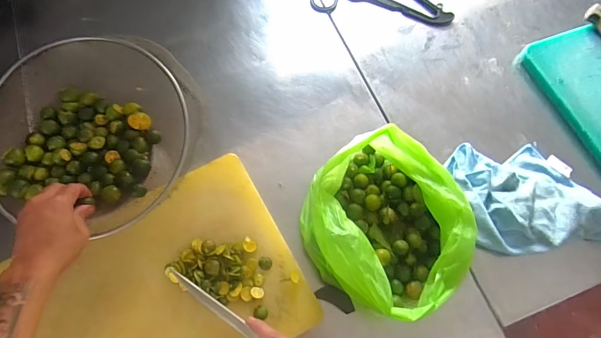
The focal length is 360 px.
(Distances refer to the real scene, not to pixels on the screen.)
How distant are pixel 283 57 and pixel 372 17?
212mm

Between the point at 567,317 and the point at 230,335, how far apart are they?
4.358 feet

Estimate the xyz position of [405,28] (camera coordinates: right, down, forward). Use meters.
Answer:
(0.213, -0.288, 0.750)

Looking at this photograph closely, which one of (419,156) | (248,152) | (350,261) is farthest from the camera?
(248,152)

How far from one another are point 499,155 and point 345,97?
29.3 centimetres

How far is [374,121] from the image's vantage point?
0.664 m

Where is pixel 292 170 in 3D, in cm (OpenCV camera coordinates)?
(-1.5, 0.2, 63.0)

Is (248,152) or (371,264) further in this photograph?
(248,152)

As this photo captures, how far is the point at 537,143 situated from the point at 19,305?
797 mm

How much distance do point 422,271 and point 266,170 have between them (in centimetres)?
29.4

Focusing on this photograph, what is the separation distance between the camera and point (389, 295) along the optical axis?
1.573 feet

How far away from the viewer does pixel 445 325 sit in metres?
0.548

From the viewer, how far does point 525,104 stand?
2.292 ft

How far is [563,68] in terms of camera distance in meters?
0.709

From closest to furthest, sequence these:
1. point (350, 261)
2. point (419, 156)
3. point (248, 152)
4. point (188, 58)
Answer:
point (350, 261)
point (419, 156)
point (248, 152)
point (188, 58)

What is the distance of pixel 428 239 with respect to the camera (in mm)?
581

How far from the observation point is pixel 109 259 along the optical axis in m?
0.526

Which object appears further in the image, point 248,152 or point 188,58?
point 188,58

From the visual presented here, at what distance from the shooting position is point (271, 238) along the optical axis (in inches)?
22.12

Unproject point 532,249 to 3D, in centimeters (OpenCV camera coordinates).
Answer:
(36.7, 12.7, 59.5)

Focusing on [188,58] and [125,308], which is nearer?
[125,308]

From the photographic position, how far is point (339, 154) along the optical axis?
0.550 metres

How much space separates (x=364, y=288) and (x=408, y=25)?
546 mm
